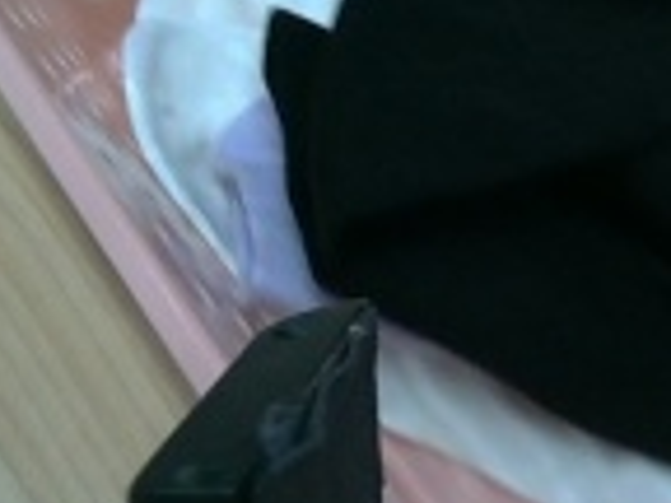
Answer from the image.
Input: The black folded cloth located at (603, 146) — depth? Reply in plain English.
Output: 0.211 m from the camera.
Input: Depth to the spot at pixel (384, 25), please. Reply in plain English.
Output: Its depth is about 0.237 m.
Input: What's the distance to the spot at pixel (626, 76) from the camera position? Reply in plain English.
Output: About 0.224 m from the camera.
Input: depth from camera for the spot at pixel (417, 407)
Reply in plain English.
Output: I'd estimate 0.225 m.
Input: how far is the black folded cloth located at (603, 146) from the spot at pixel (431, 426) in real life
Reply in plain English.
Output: roughly 0.072 m
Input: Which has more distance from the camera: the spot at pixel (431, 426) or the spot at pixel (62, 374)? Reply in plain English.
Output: My answer is the spot at pixel (62, 374).
